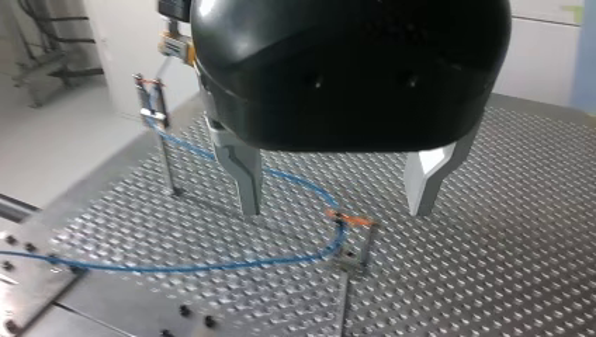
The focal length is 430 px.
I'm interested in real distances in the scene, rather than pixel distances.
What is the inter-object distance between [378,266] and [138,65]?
1.624 metres

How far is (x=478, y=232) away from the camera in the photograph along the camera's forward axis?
0.548 meters

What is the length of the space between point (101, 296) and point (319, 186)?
0.306 m

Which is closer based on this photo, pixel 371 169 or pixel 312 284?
pixel 312 284

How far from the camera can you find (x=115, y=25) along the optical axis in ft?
5.634

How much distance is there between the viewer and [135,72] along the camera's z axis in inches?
71.93

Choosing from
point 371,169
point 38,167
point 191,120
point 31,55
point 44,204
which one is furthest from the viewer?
point 31,55

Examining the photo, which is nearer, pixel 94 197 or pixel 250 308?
pixel 250 308

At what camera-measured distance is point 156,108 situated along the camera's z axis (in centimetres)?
51.5

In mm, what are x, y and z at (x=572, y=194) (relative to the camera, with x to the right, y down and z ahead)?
(387, 18, 614)

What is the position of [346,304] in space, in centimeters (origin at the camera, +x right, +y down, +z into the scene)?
(3.9, 11.0, 38.5)

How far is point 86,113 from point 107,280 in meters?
1.849

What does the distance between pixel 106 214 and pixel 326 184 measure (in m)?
0.297

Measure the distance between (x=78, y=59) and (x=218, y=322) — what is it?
2228 millimetres

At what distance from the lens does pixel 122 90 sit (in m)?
1.927

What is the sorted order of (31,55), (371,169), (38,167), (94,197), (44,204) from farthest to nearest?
(31,55) > (38,167) > (44,204) > (371,169) > (94,197)

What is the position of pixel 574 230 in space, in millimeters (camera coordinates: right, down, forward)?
(351, 64, 555)

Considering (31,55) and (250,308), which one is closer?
(250,308)

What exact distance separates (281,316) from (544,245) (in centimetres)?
34.1

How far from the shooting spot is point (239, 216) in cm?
55.6

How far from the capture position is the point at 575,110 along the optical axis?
81.5 cm

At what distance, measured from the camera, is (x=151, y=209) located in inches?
22.06

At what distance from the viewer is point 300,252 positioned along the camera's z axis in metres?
0.512
